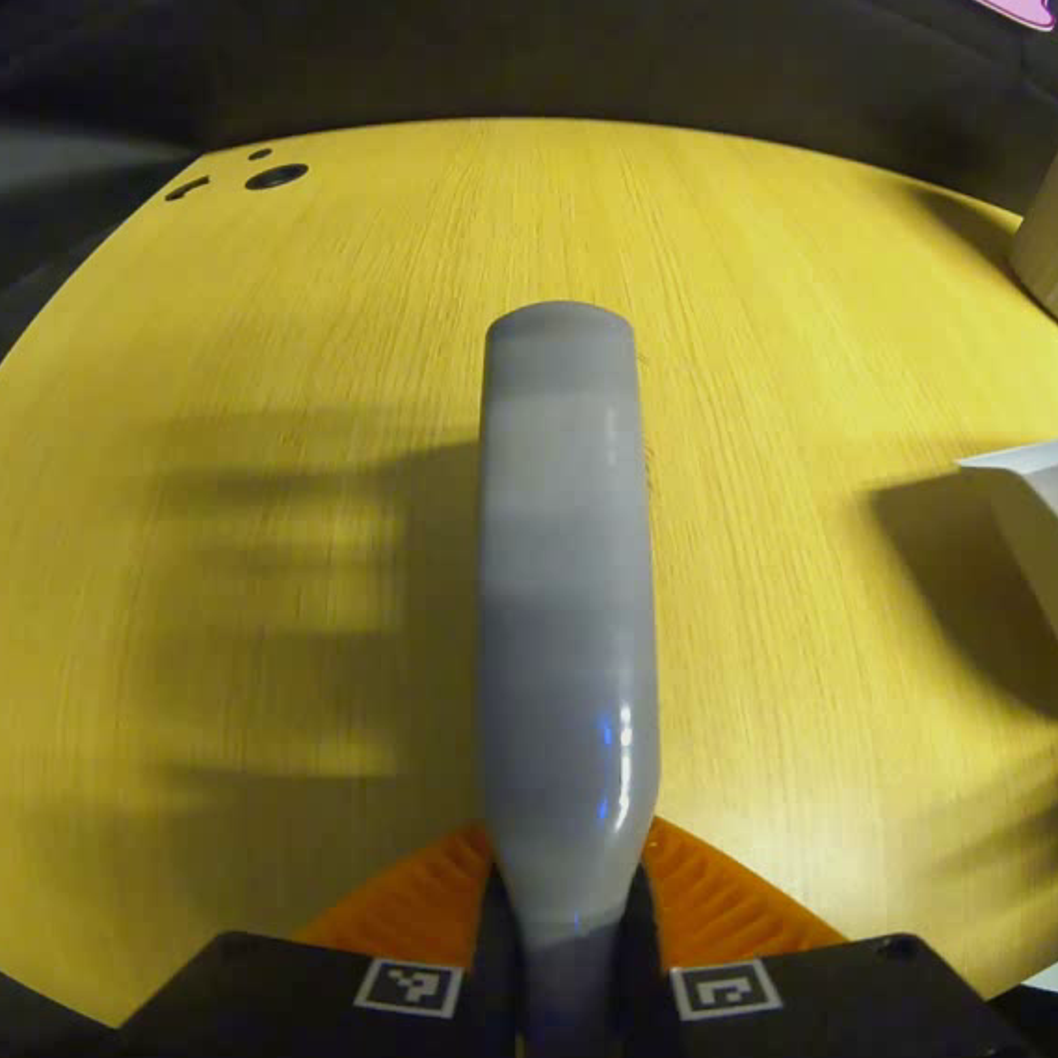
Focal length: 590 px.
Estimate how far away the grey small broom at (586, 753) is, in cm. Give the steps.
Real span: about 3.4 cm
Opposite edges: (476, 753), (659, 753)
Apparent span = 659 - 476 = 183 px
Depth = focal length * real span / apparent span = 590 * 3.4 / 183 = 11.0 cm
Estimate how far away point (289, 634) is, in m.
0.179
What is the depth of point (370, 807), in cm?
15.5
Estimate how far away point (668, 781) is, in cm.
16.5
